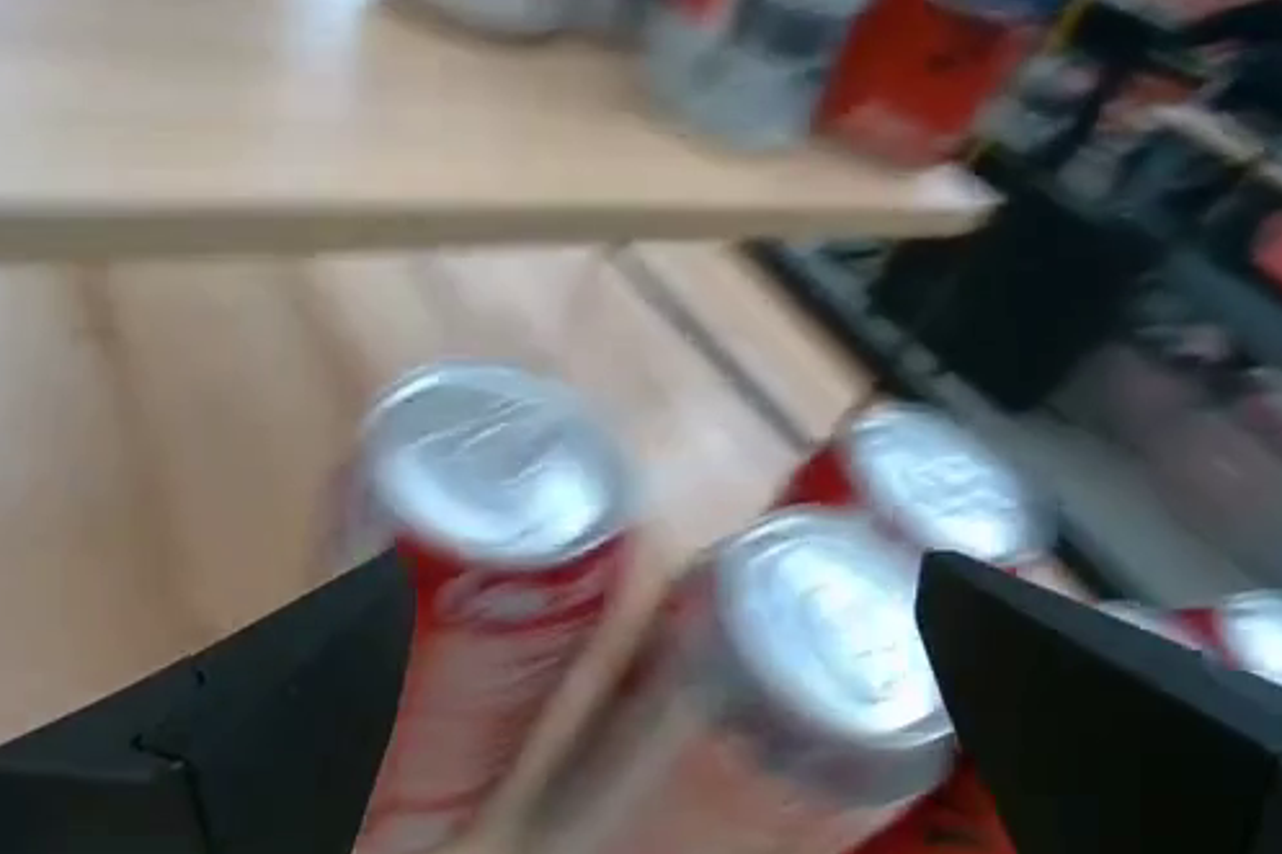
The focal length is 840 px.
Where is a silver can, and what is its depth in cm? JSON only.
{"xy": [744, 24], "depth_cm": 23.6}
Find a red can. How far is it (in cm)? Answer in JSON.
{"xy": [1278, 638], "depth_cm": 21.2}
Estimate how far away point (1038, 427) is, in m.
2.434
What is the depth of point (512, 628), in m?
0.154
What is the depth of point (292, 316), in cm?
36.2
